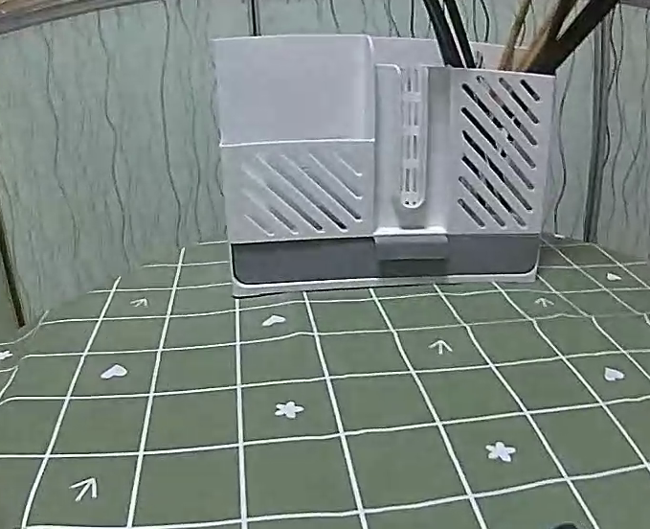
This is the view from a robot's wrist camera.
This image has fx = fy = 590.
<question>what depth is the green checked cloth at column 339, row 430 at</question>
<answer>about 27.6 cm</answer>
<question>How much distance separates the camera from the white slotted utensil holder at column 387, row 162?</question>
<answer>about 40.9 cm</answer>
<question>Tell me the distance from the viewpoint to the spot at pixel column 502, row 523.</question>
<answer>about 21.6 cm</answer>
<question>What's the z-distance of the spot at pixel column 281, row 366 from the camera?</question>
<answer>about 33.0 cm</answer>
